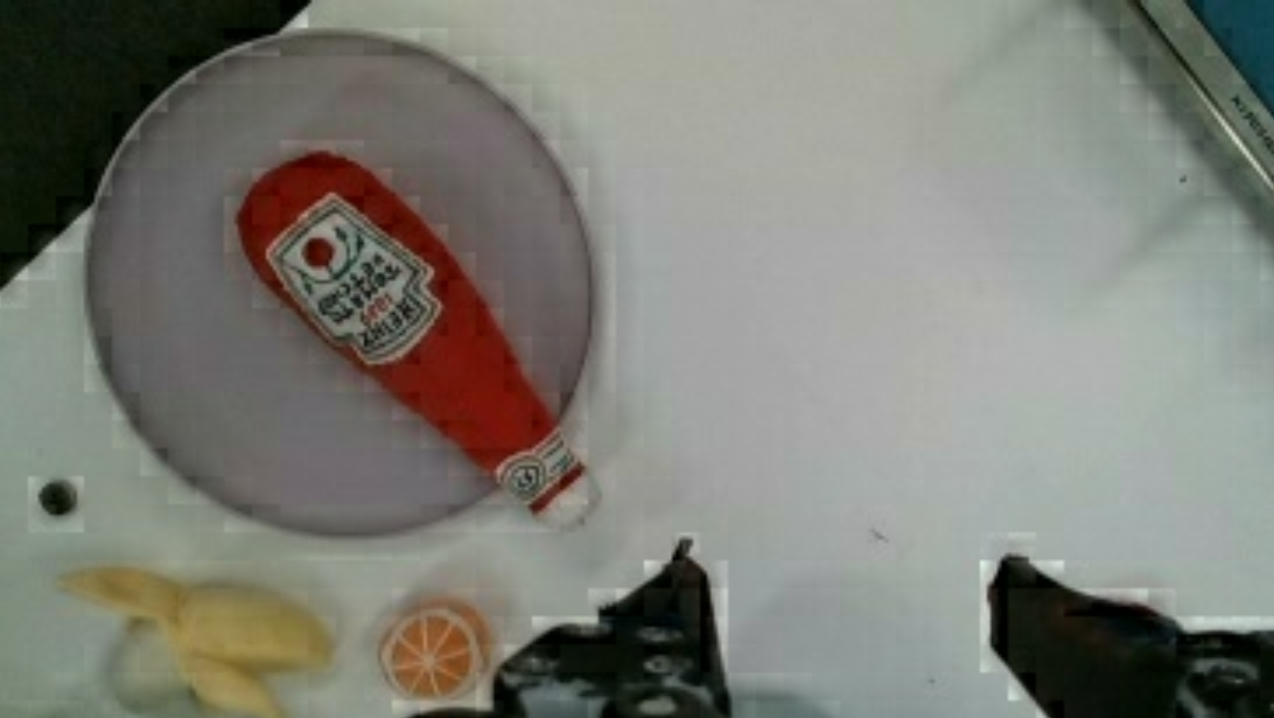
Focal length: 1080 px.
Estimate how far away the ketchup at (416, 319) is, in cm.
48.5
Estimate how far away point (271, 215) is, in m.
0.478
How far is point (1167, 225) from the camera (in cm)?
52.7
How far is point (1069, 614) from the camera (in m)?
0.156
